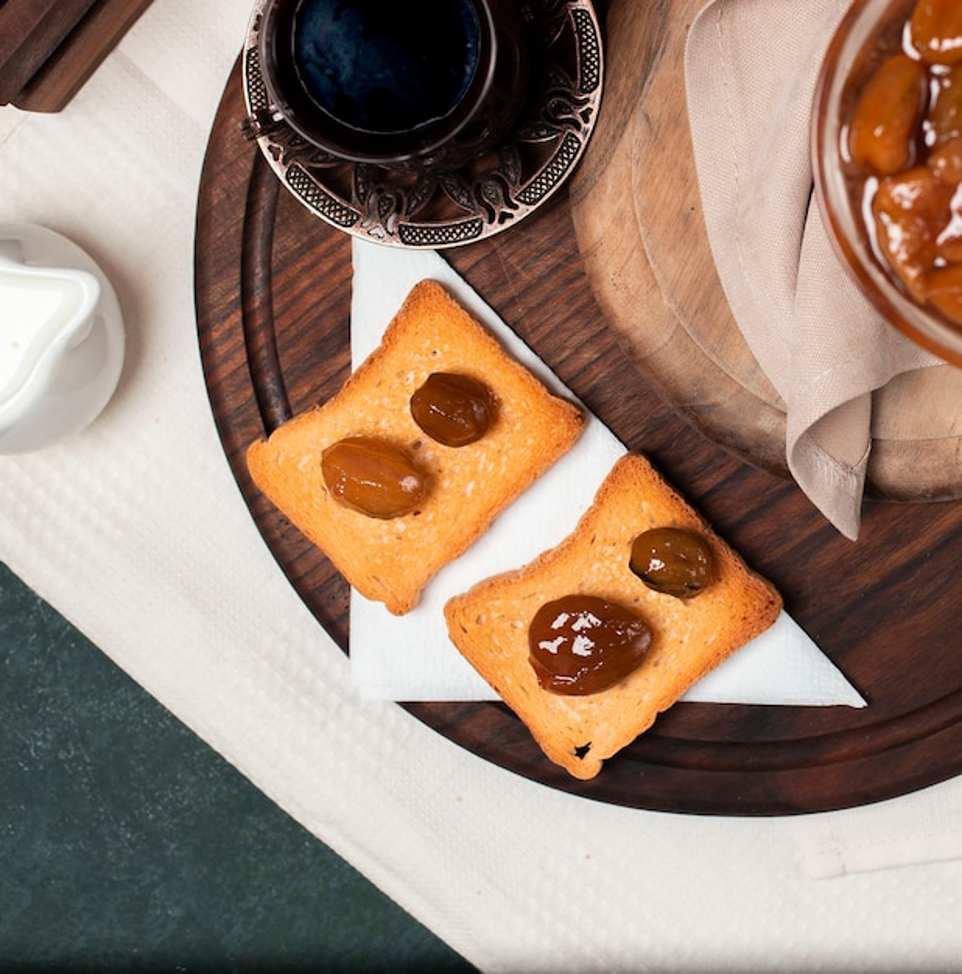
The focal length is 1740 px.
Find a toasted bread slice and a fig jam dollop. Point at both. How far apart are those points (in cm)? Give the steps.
Toasted bread slice: at (614, 582), depth ≈ 54.8 cm
Fig jam dollop: at (586, 644), depth ≈ 53.9 cm
Gap across the image ≈ 2.1 cm
Depth gap = 54.8 − 53.9 = 0.9 cm
Straight-line distance = √(gap across the image² + depth gap²) = √(2.1² + 0.9²) = 2.3 cm
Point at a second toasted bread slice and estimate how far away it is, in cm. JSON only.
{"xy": [445, 467], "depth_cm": 55.2}
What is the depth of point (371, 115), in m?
0.516
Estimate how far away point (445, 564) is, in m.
0.557
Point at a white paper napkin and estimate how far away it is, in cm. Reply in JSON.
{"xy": [523, 539], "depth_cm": 55.6}
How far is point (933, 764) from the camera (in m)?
0.552
